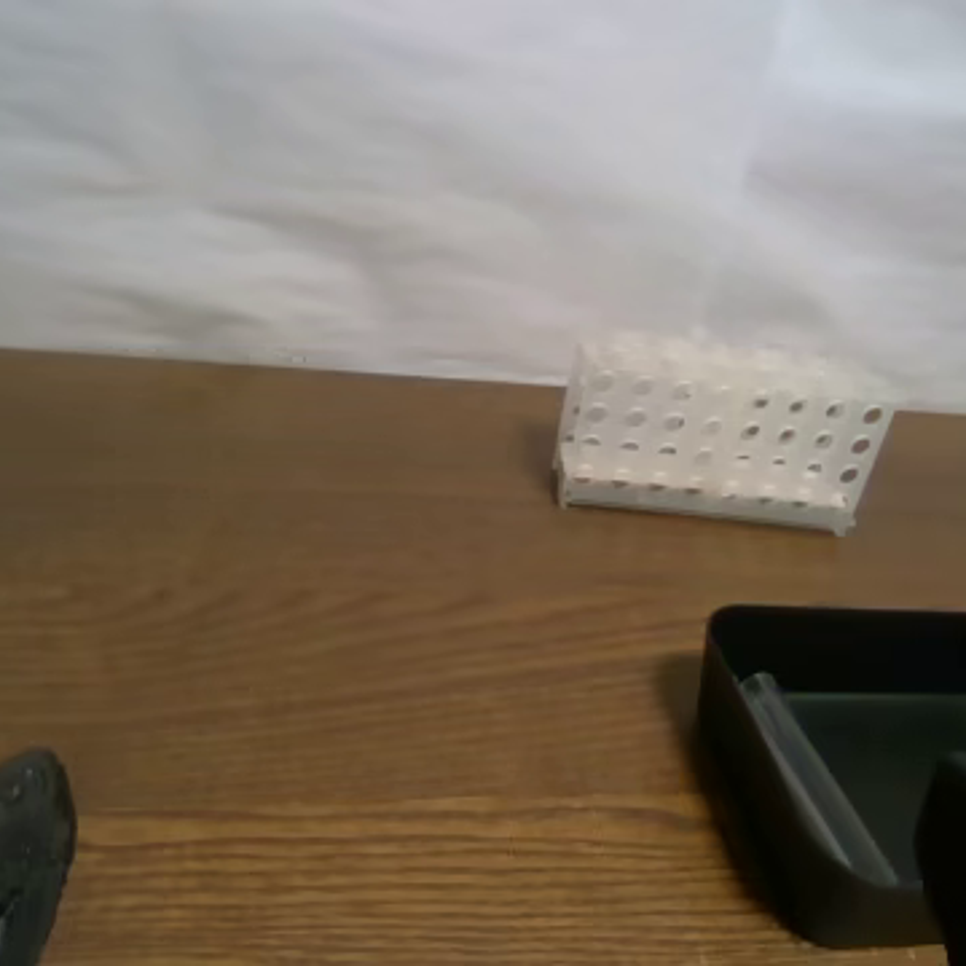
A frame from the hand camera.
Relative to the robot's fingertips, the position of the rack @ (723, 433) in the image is higher.
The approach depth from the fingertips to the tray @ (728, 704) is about 19.5 centimeters.
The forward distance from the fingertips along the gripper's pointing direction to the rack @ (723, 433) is 38.8 centimeters.
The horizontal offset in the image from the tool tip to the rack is 10.7 centimeters right.
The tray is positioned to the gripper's right.
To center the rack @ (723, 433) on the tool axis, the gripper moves 10.7 centimeters right and 11.9 centimeters down.
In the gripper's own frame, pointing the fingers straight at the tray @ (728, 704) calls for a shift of 7.9 centimeters right and 14.9 centimeters down.
